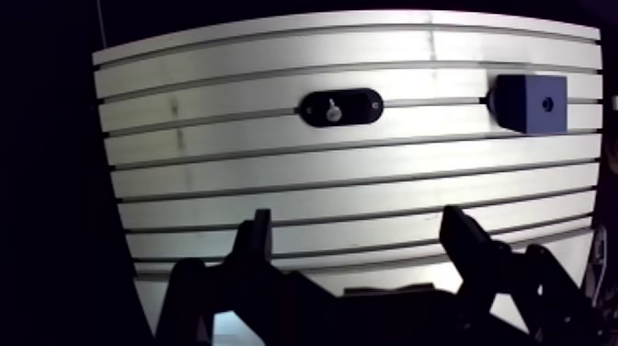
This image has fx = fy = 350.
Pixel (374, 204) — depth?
The depth is 0.469 m.

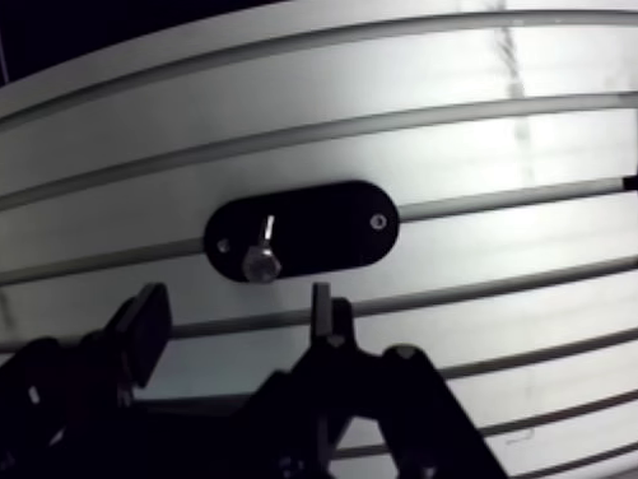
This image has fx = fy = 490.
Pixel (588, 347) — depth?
The depth is 0.275 m.

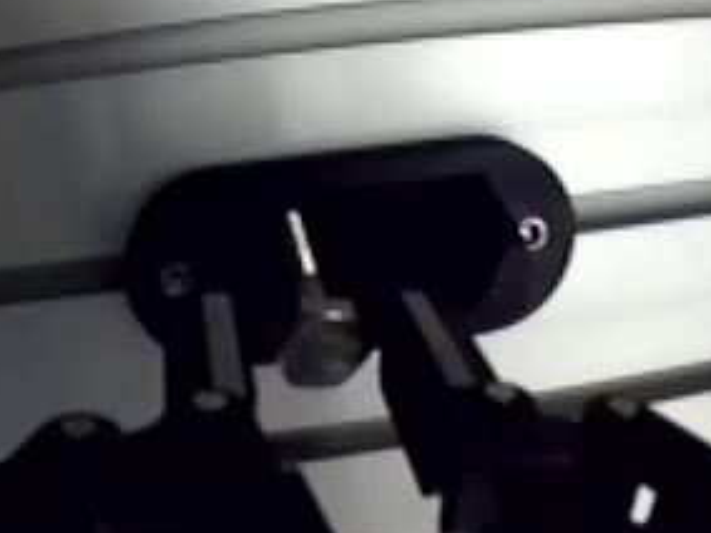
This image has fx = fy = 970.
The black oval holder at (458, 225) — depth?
The depth is 0.212 m.

